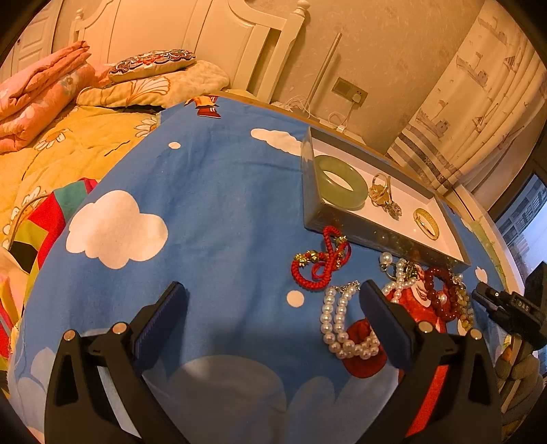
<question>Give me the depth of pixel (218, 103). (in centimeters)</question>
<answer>29.8cm.</answer>
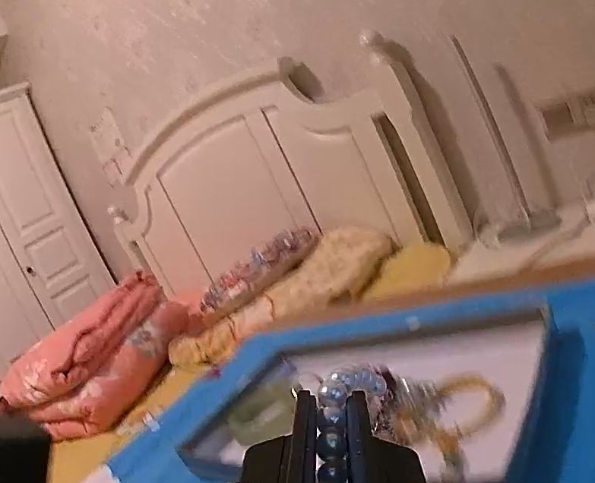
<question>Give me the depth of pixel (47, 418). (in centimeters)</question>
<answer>115.9cm.</answer>
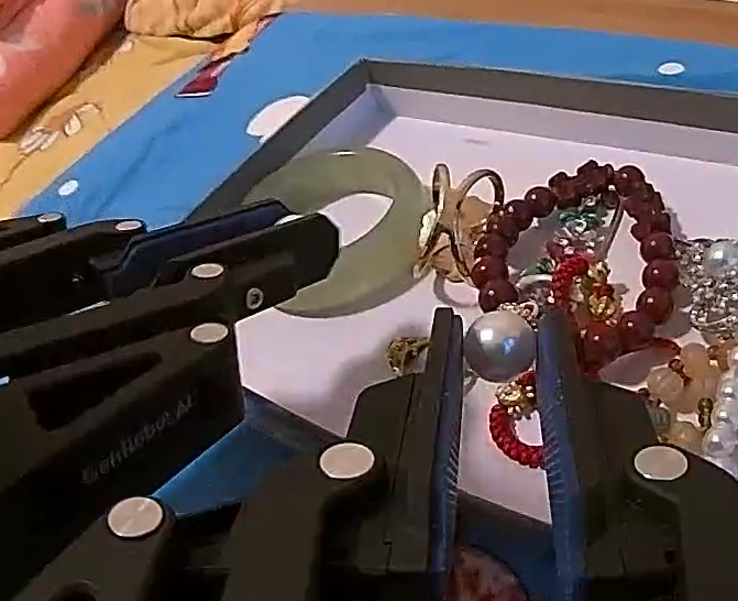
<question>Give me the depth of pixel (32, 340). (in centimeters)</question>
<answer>11.7cm.</answer>
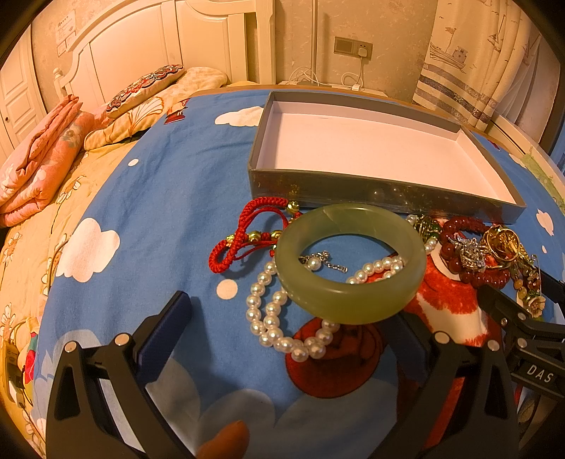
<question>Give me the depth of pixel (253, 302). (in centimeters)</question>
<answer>11.0cm.</answer>
